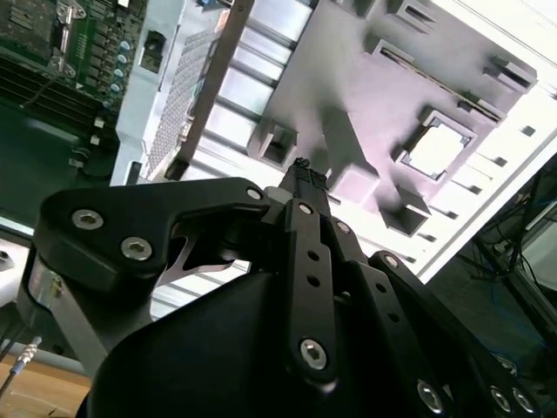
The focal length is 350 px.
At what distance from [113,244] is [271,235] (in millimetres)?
53

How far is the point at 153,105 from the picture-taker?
19.0 cm

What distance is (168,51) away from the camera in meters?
0.176

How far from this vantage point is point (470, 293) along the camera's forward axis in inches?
62.64

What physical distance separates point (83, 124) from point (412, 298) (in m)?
0.362

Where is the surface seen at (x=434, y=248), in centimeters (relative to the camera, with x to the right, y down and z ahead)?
(20.5, 5.4, 44.6)

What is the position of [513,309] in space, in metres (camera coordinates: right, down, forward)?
(1.132, 0.489, 1.632)

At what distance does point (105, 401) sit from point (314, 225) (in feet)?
0.248

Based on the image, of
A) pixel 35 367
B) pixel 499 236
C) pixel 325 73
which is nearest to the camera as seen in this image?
pixel 325 73

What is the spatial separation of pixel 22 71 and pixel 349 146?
31.6cm

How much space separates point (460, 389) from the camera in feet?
0.268

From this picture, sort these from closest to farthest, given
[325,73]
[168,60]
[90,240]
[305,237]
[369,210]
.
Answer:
[90,240]
[305,237]
[168,60]
[325,73]
[369,210]

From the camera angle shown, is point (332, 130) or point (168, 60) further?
point (332, 130)

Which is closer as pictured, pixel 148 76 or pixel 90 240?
pixel 90 240

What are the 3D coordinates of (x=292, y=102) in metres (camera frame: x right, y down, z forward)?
(0.016, -0.106, 0.349)

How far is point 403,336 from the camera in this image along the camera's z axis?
7.7 centimetres

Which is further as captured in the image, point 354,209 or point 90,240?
point 354,209

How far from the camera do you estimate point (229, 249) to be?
0.359ft

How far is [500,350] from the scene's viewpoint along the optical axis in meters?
1.793

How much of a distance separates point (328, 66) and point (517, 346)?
2051 millimetres

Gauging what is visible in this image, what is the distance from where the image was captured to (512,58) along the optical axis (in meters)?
0.319

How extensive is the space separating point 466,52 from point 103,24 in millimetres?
329

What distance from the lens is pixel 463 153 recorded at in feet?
1.211
